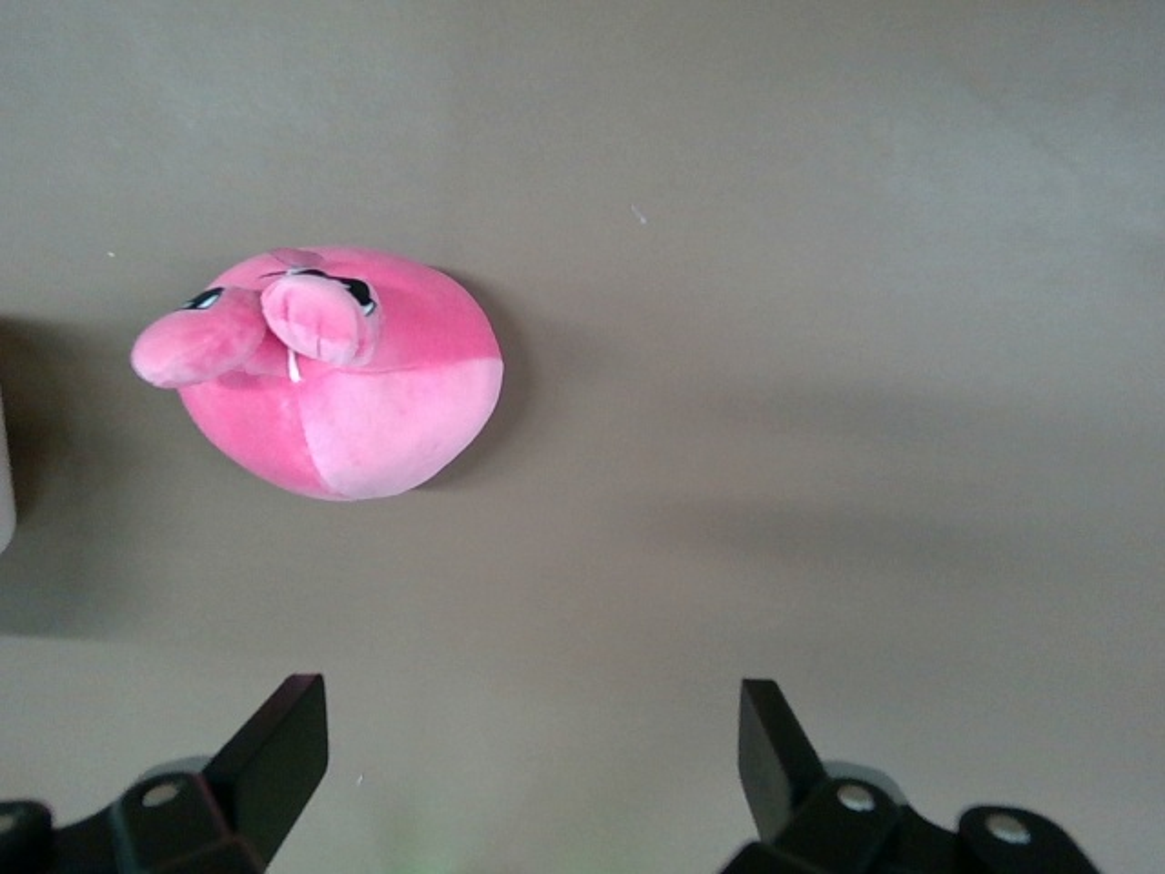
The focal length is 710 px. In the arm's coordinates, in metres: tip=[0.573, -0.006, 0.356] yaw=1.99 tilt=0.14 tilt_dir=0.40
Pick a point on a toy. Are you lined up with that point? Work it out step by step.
Toy: at (326, 374)
Going straight down, the gripper lands at: (567, 396)
Gap right in the picture ≈ -0.119 m
Gap up in the picture ≈ 0.043 m
Picture right, in the arm's axes = (cos(yaw), sin(yaw)) = (cos(1.99), sin(1.99)) = (-0.407, 0.913)
Picture up, in the arm's axes = (-sin(yaw), cos(yaw)) = (-0.913, -0.407)
Move = gap right · picture right + gap up · picture up = -0.119 · (-0.407, 0.913) + 0.043 · (-0.913, -0.407) = (0.009, -0.126) m
New position = tip + move = (0.573, -0.006) + (0.009, -0.126) = (0.582, -0.132) m
Distance to move = √(0.009² + (-0.126)²) = 0.126 m
Lined up (within 0.02 m)? 0.126 ≥ 0.02, so no
